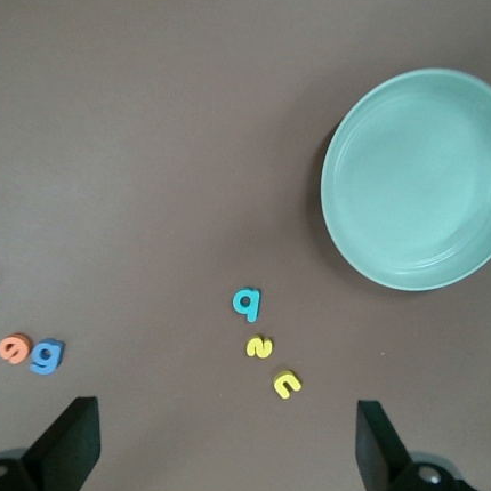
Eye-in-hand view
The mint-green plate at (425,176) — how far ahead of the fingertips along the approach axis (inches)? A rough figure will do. 10 in
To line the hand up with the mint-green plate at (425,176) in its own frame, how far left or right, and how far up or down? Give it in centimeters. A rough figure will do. Right by 17 cm, then up by 10 cm
